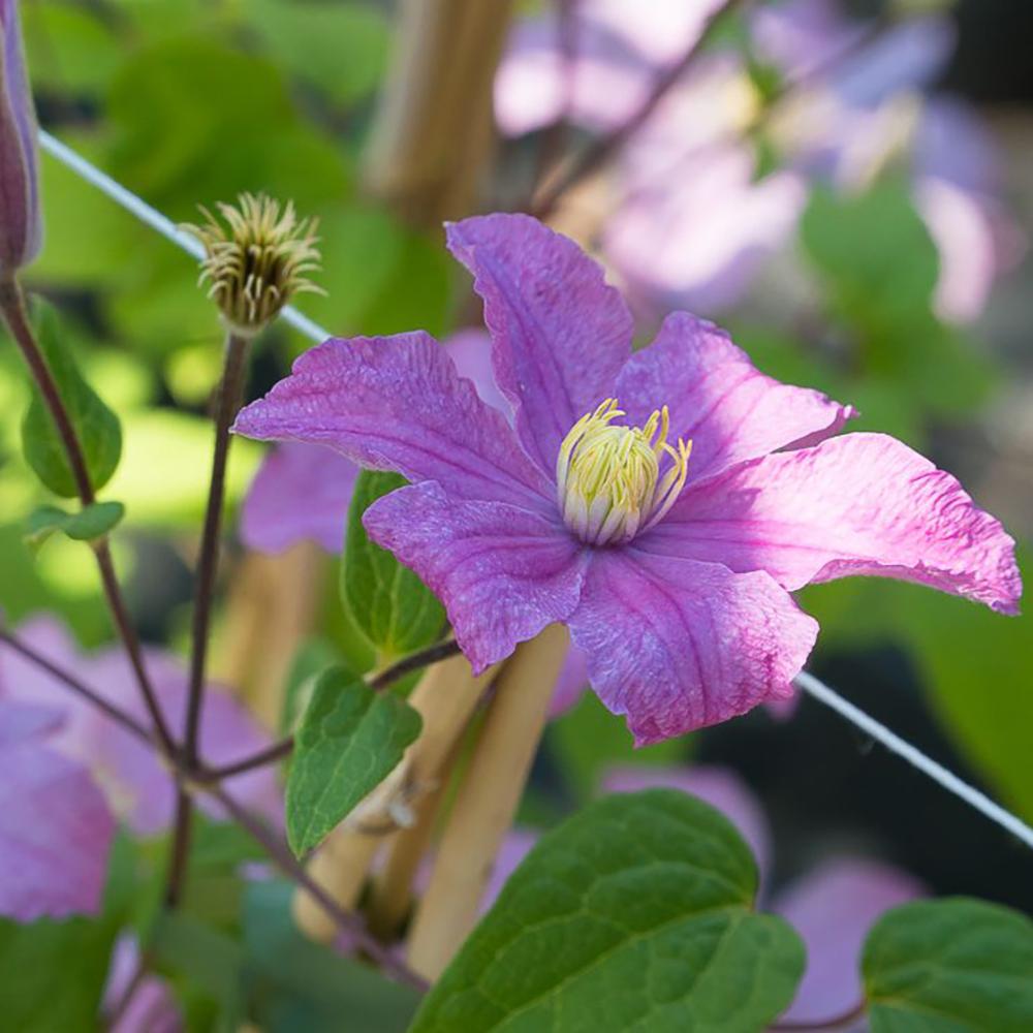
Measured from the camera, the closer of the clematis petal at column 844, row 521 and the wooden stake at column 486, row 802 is the clematis petal.
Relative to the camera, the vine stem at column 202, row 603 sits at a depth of 322mm.
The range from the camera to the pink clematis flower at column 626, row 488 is 301mm.
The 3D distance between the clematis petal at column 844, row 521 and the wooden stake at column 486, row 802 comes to 82mm.
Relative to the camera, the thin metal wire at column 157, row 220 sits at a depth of 335mm.
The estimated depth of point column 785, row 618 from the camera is 280mm.
